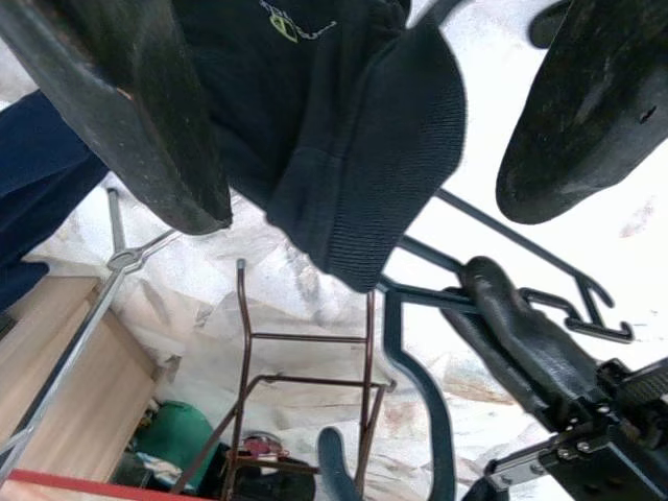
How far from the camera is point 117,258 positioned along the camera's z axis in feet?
2.99

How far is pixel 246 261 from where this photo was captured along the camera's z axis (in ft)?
3.89

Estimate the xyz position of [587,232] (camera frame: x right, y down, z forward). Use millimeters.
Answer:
(587, -60, 966)

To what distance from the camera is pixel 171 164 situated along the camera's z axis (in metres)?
0.07

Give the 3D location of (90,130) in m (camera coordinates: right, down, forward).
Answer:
(-0.037, -0.019, 0.062)

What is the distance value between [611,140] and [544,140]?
0.050 feet

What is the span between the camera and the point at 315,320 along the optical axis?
1.33 meters

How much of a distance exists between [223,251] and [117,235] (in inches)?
11.35

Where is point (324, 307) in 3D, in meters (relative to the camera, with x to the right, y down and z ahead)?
(-0.034, 0.151, 1.275)

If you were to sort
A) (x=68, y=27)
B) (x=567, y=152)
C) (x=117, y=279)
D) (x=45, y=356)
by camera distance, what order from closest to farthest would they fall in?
(x=68, y=27) → (x=567, y=152) → (x=117, y=279) → (x=45, y=356)

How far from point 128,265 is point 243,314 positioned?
1.195 ft

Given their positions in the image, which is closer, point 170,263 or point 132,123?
point 132,123

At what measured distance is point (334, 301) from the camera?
1.25 metres

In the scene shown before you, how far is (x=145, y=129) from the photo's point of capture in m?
0.06

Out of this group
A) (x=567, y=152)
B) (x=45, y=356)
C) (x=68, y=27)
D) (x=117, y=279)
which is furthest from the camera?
(x=45, y=356)

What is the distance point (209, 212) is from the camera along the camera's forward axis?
3.53 inches

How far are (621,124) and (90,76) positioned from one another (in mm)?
75

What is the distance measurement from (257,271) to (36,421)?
0.62 metres

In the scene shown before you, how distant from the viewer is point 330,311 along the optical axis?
4.231 ft

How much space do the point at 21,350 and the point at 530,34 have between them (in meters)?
1.46

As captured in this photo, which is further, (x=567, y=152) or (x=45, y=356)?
(x=45, y=356)

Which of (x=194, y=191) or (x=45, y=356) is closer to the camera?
(x=194, y=191)

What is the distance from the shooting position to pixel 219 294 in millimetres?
1303
